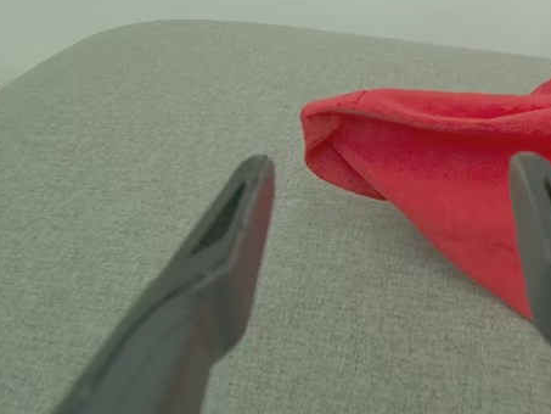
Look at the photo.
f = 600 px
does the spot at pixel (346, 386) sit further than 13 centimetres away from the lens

yes

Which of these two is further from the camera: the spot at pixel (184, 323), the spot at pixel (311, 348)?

the spot at pixel (311, 348)

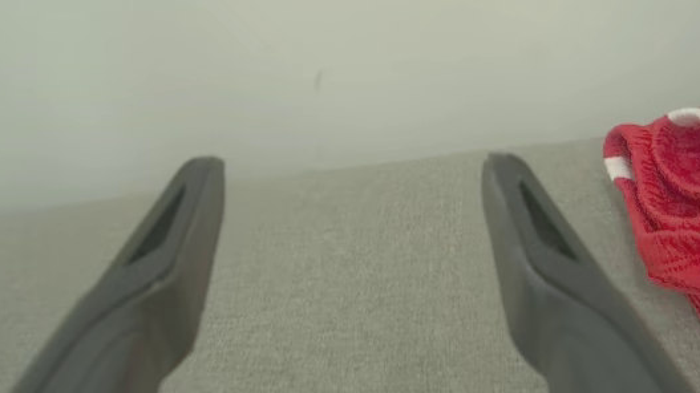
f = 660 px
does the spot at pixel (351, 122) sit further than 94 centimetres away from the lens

no

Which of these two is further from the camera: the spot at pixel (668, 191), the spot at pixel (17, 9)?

the spot at pixel (17, 9)

